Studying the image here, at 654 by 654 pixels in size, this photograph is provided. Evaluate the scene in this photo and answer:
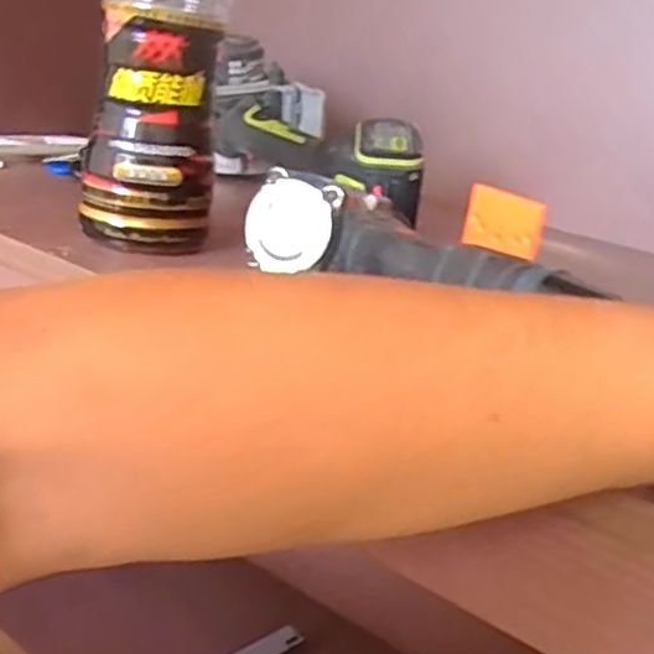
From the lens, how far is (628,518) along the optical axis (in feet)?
1.013

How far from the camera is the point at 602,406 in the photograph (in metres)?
0.254

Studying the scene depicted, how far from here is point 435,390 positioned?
242 millimetres

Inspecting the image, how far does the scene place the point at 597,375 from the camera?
256 millimetres

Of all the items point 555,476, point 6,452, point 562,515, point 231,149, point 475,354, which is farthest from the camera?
point 231,149

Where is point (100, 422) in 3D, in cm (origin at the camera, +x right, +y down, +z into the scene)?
(-6.5, 2.7, 22.4)

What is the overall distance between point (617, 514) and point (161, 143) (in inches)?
12.30

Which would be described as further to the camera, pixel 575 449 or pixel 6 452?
pixel 575 449

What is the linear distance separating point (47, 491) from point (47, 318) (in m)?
0.050

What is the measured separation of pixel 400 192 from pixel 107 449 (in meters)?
0.401

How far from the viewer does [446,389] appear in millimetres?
242

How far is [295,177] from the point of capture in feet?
1.434

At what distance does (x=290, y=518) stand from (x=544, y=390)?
0.087 meters

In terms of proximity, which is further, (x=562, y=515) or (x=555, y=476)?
(x=562, y=515)

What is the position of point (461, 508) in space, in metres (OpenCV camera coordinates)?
(0.044, 0.060, 0.277)

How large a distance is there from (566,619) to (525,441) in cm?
11.6

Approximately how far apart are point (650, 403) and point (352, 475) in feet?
0.303

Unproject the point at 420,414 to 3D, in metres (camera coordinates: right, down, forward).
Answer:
(0.027, 0.026, 0.244)

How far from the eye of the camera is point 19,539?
235 millimetres

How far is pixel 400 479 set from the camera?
25.6 cm

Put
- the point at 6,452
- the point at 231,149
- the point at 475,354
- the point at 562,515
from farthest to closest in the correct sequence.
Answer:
the point at 231,149 → the point at 562,515 → the point at 475,354 → the point at 6,452

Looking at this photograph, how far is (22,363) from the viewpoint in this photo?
0.222 meters
